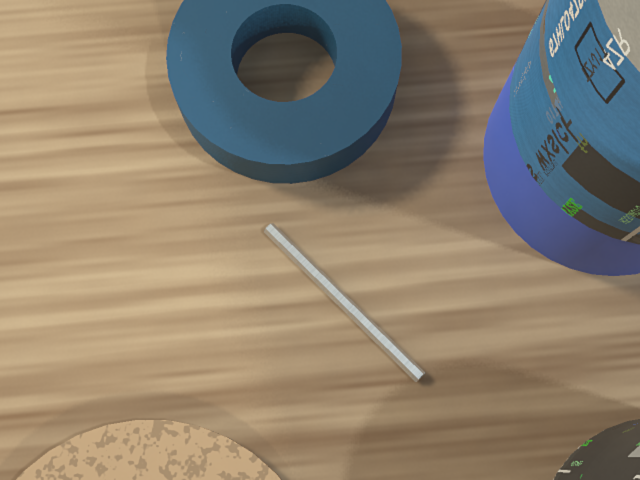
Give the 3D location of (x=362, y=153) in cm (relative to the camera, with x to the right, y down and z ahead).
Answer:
(1.3, -2.7, 27.5)

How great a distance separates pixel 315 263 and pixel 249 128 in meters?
0.045

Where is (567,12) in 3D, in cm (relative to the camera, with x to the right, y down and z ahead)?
(5.1, -4.7, 18.2)

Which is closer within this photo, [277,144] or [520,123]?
[520,123]

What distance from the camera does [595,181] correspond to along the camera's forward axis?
205mm

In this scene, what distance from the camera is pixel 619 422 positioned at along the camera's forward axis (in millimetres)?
257

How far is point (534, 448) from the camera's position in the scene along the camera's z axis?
255 mm

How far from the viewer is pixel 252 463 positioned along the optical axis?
0.251 m

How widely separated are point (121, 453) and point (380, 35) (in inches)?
5.69

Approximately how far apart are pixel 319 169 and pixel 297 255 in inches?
1.06

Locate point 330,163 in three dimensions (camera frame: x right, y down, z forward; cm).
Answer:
(0.3, -2.3, 26.4)

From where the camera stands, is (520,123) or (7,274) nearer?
(520,123)

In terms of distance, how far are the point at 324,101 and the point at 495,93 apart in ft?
0.193

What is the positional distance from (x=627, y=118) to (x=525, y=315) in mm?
101

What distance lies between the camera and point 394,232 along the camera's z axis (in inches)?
10.66

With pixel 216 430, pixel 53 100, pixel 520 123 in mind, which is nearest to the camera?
pixel 520 123

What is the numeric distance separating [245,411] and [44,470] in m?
0.059

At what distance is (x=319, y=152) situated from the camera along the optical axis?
257 millimetres

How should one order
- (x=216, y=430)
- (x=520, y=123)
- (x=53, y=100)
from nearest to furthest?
1. (x=520, y=123)
2. (x=216, y=430)
3. (x=53, y=100)

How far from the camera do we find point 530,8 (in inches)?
11.36

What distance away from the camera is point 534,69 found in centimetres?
21.0

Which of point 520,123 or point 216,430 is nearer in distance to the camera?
point 520,123

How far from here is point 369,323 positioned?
0.261m
